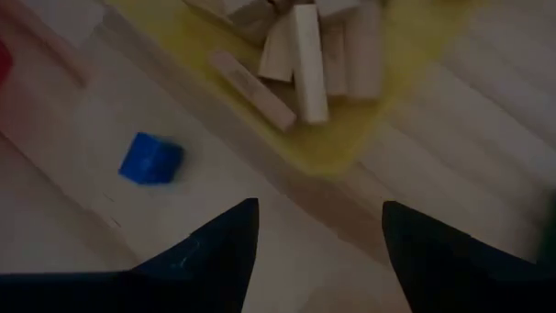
The forward offset of the plain tan wooden block at (333, 33) from the gripper's fingertips along the gripper's pointing direction is 11.2 cm.
The side offset from the fingertips to the plain tan wooden block at (333, 33) works out to 1.3 cm right.
Relative to the gripper's fingertips, the pale wooden block at (363, 35) is positioned 3.4 cm right, 6.3 cm up and 11.9 cm forward.
Laterally, the small blue brick at (151, 162) lies away from the gripper tips by 10.6 cm left.
Per the wrist feed, pointing the jaws at the plain tan wooden block at (333, 33) needs a move up.
